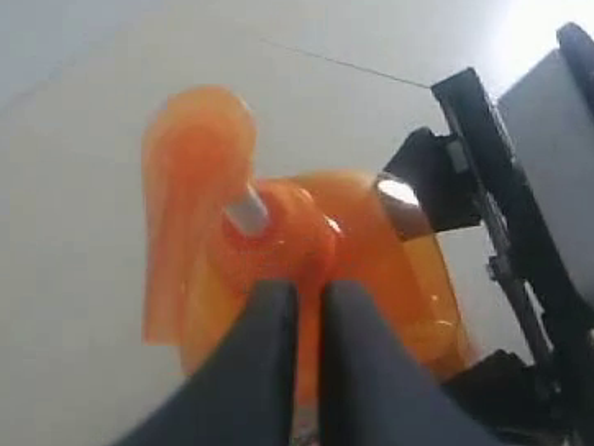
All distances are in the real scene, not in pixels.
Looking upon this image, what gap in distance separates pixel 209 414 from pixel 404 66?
722mm

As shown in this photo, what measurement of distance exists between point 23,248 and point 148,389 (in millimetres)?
152

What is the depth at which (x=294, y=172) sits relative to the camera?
25.55 inches

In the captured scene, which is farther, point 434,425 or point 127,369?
point 127,369

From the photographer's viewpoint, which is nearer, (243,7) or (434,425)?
(434,425)

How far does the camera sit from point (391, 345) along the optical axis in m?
0.094

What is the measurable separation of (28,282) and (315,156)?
24.3 centimetres

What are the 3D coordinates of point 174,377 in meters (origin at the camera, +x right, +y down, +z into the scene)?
(-0.074, 0.093, 0.502)

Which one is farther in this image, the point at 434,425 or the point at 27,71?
the point at 27,71

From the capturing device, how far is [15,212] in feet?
1.970

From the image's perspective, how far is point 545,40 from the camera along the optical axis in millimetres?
825

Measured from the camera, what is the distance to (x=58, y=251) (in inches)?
22.60

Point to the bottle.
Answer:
(376, 248)

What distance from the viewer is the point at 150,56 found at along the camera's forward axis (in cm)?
76.3

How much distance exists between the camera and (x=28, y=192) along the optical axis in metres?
0.617

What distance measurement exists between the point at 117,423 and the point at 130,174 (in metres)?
0.220

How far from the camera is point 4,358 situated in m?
0.509

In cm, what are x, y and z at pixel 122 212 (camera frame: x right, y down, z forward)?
(-12.9, -0.8, 60.5)
